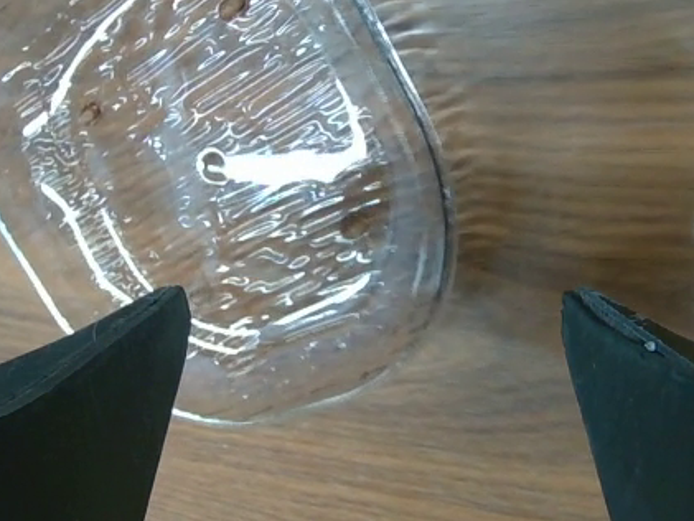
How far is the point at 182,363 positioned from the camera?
148mm

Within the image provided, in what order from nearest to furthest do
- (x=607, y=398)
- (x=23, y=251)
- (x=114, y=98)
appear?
(x=607, y=398)
(x=114, y=98)
(x=23, y=251)

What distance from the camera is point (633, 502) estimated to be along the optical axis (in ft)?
0.36

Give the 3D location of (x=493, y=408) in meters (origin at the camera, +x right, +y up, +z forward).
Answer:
(0.041, -0.041, 0.183)

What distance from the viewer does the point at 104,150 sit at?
204 millimetres

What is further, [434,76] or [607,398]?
[434,76]

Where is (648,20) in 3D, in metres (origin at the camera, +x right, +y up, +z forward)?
(0.063, 0.050, 0.129)

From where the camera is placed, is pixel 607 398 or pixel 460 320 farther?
pixel 460 320

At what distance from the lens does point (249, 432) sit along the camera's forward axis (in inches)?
8.95

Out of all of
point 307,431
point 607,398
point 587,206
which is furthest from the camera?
point 307,431

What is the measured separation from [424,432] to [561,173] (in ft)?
0.29

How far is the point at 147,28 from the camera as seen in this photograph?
18.0 centimetres

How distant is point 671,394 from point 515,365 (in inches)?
3.21

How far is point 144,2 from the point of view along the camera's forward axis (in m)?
0.18

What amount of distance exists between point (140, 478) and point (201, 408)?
109 mm

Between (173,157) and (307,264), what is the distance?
51 mm

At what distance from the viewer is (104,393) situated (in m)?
0.11

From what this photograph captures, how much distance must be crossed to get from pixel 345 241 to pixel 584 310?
0.07 m

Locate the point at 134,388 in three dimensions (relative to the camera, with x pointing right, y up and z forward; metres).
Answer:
(-0.038, -0.023, 0.120)

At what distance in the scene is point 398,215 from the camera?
0.17 meters

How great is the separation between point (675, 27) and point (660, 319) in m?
0.07

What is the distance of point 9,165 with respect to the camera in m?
0.22
